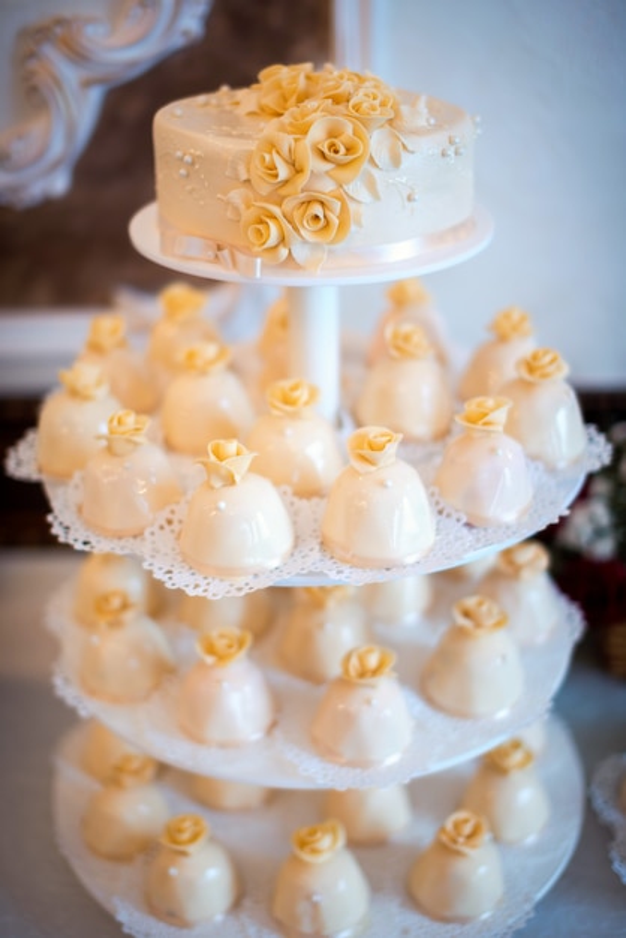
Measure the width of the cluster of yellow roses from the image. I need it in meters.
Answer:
0.082 m
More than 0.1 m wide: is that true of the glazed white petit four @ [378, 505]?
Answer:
no
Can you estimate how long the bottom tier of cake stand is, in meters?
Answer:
0.344 m
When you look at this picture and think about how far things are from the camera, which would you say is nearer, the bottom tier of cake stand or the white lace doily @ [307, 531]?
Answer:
the white lace doily
